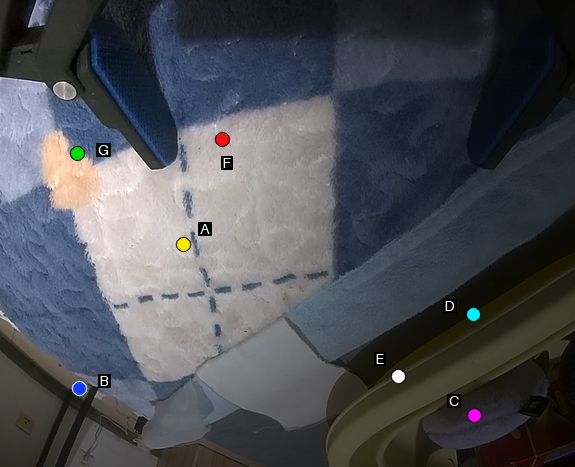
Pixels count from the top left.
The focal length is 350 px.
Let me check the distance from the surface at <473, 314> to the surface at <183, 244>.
12.6 cm.
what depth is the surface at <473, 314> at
14.0 cm.
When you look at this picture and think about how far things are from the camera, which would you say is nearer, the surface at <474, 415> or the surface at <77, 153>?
The surface at <77, 153>.
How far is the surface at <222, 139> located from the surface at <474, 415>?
14.9 cm.
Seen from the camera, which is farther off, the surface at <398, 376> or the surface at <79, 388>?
The surface at <79, 388>.
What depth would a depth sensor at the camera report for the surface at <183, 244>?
12.2 cm.
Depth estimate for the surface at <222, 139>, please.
10.0 cm.
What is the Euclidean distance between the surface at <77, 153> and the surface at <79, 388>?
163.6 cm.
